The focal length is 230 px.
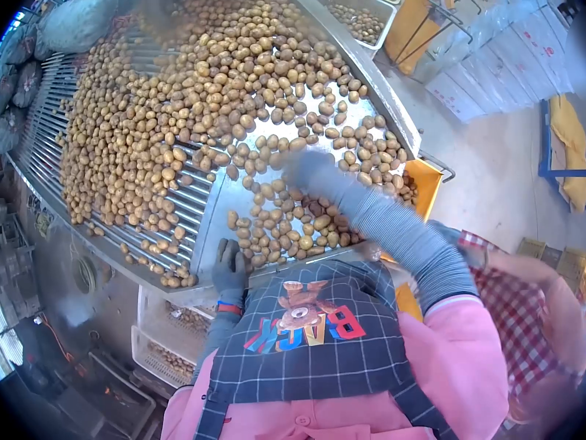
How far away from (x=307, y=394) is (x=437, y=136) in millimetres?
1691

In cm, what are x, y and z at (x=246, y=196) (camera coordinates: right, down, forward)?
(-12.1, -6.0, 57.4)

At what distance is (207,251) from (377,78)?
2.119 ft

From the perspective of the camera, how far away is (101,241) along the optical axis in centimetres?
58.1

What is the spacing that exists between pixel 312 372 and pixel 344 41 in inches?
26.58

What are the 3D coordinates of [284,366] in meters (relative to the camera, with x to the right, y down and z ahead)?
(-0.011, 0.155, 0.201)

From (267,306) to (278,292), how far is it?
3.9 centimetres

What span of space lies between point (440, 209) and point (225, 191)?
149.7 centimetres

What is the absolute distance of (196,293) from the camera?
541 mm

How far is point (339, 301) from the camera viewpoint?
279 millimetres

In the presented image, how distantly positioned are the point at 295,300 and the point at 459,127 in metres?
1.759

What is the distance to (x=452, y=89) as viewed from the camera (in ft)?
3.571

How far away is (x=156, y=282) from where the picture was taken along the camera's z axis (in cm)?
58.4

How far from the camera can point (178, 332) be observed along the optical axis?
1026 mm

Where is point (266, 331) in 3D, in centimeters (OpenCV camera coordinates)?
(-3.4, 14.2, 26.1)

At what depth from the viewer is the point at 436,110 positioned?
1256 mm

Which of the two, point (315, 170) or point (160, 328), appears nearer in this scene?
point (315, 170)

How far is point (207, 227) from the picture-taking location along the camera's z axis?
58.2cm

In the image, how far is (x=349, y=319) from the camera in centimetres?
24.2
